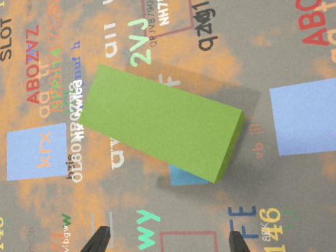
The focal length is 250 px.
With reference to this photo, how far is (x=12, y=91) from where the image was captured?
0.232 m

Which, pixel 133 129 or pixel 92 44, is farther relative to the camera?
pixel 92 44

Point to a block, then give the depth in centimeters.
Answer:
(163, 122), 14.7 centimeters

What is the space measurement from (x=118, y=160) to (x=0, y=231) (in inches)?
4.95

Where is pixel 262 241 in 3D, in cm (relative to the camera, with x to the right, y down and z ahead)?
(5.6, 6.8, 14.6)

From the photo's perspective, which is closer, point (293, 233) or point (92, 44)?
point (293, 233)

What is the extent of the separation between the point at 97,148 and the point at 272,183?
0.412ft

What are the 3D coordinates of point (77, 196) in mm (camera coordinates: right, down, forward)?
(-69, 53, 196)

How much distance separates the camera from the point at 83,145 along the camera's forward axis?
0.199 meters

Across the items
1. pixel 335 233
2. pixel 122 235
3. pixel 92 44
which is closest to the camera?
pixel 335 233

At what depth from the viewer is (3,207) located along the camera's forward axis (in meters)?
0.222

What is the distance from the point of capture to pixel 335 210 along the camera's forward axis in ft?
0.442

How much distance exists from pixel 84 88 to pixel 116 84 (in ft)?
0.181

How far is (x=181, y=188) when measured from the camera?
0.550 feet

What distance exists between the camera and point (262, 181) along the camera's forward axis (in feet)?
0.491

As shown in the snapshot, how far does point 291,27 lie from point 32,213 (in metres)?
0.233

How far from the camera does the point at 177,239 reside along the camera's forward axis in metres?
0.165

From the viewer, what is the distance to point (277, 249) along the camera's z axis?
14.3 cm
